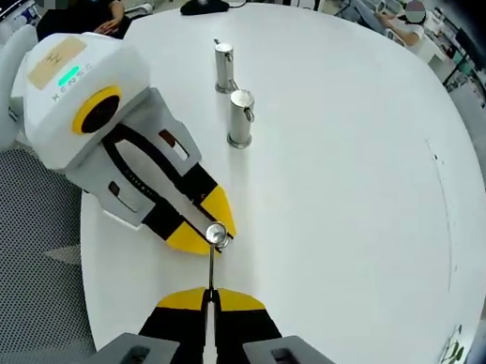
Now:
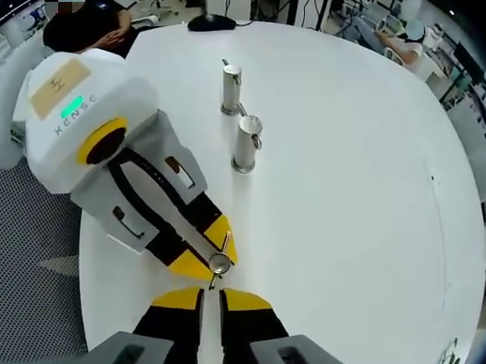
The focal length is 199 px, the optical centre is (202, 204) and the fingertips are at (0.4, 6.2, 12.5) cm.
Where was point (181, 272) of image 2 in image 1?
[179, 247]
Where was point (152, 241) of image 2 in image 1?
[148, 215]
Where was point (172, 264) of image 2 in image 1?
[169, 237]
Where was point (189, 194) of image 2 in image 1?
[184, 166]
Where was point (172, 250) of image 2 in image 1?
[168, 223]
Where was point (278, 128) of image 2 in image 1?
[273, 104]
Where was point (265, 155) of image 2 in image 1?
[261, 131]
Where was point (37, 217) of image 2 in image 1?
[39, 208]
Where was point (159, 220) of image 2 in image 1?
[154, 195]
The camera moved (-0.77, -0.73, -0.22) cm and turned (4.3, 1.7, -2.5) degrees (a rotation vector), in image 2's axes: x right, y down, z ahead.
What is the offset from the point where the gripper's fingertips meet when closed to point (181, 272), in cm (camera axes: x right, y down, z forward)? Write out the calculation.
Same point in image 1: (179, 247)
Lens distortion: small
Without the rotation = (179, 247) rotated by (-4.3, -1.7, 2.5) degrees = (170, 262)
Shift in x = 170 - 181 = -11 px
Pixels from centre = 170 - 202 = -32 px
Depth = (focal length * move right - pixels from centre * move ahead) / shift = (199 * (-0.77) - (-32) * (-0.22)) / (-11) = (-153.23 - 7.04) / (-11) = -160.27 / (-11) = 14.6 cm
Right of the camera ~ -1.6 cm
Down from the camera ~ 5.2 cm
Offset = (right, down, depth) - fingertips = (-1.6, 5.2, 14.6) - (0.4, 6.2, 12.5) = (-2.0, -1.0, 2.1) cm
Between the fingers? no
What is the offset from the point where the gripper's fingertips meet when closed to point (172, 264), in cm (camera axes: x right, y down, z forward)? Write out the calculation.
Same point in image 1: (169, 237)
Lens distortion: too large to triangulate
Depth ~ 13.6 cm
Right of the camera ~ -2.2 cm
Down from the camera ~ 4.3 cm
Offset = (right, down, depth) - fingertips = (-2.2, 4.3, 13.6) - (0.4, 6.2, 12.5) = (-2.6, -1.9, 1.1) cm
Between the fingers? no
